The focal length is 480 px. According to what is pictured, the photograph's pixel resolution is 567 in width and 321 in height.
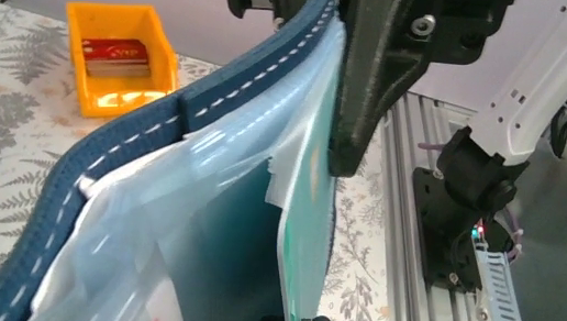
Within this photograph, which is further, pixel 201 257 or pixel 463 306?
pixel 463 306

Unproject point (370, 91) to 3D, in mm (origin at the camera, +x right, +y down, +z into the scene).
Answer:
(19, -15, 106)

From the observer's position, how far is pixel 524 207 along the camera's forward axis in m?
0.698

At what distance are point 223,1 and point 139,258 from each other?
771mm

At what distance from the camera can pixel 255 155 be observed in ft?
0.274

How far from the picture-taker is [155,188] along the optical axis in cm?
7.2

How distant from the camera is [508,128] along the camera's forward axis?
488 mm

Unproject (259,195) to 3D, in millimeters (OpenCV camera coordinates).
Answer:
(-4, 6, 88)

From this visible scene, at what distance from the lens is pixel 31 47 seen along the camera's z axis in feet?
2.256

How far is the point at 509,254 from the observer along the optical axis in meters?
0.611

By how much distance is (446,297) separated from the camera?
54.5cm

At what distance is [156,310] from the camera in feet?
0.251

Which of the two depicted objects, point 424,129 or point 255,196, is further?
point 424,129

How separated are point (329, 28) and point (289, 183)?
3.3 cm

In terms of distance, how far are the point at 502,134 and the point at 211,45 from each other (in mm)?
525

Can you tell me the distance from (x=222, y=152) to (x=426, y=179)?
63.3 cm

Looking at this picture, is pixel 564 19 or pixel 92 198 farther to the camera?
pixel 564 19
